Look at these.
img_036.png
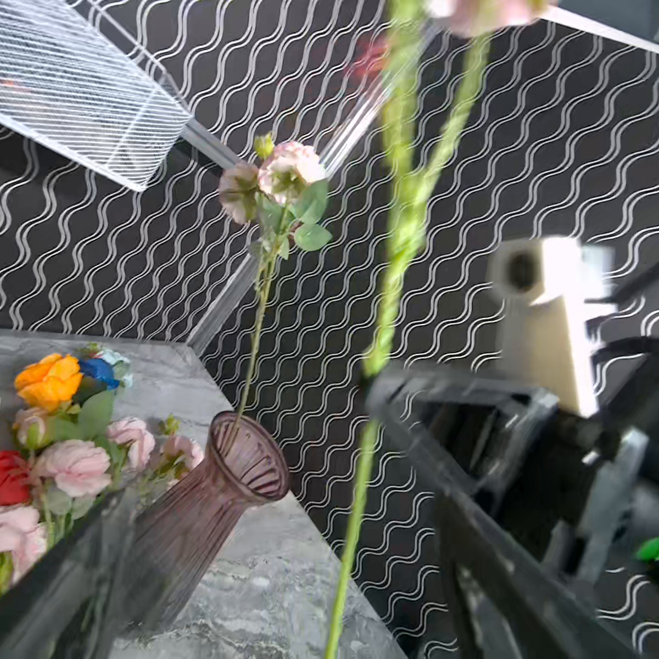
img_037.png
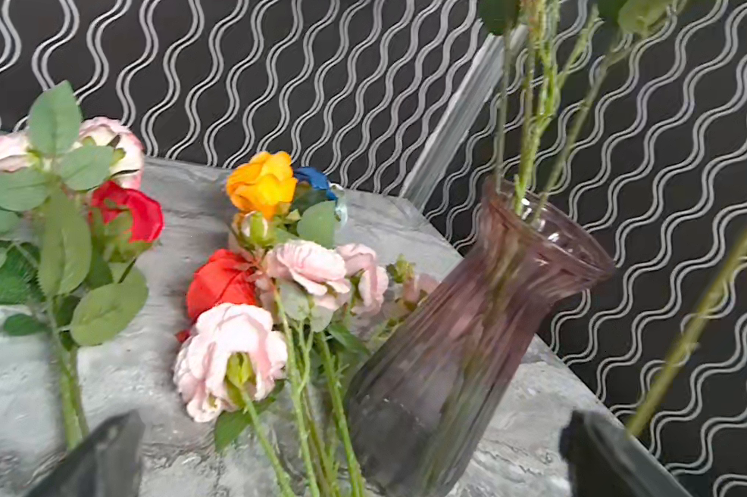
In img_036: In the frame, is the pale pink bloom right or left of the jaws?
left

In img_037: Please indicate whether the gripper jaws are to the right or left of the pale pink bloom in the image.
right

